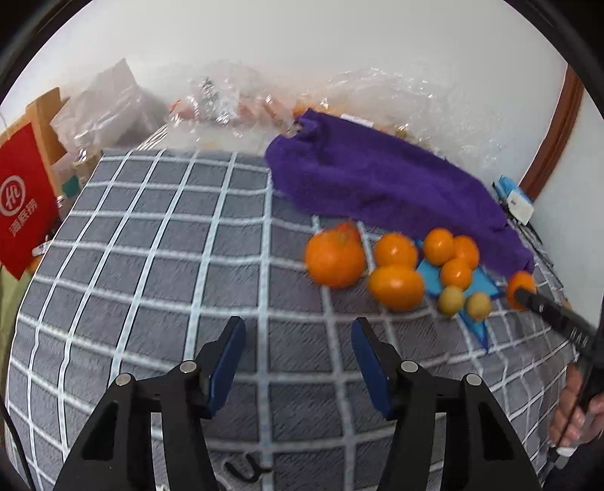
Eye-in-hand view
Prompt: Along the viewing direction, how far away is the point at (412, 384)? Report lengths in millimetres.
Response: 63

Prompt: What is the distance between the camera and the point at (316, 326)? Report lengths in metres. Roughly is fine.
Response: 0.14

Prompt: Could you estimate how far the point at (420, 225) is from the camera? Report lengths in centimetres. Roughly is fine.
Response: 20

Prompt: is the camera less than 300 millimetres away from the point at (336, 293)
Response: yes

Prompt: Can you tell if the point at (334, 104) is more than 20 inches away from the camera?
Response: no

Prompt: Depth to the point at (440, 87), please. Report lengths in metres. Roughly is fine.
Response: 0.33

